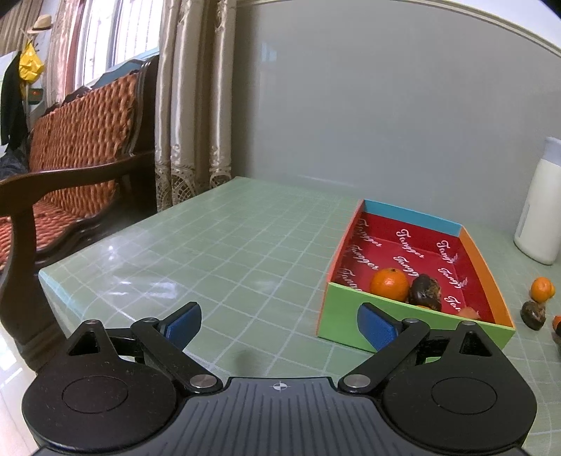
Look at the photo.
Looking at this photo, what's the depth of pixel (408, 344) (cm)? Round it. 8 cm.
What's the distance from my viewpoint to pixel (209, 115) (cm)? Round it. 63 cm.
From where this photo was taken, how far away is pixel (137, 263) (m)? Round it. 0.28 m.
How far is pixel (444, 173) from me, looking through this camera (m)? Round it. 0.51 m.
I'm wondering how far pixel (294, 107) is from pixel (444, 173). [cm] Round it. 40 cm.
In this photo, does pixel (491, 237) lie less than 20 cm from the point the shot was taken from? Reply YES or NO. NO.
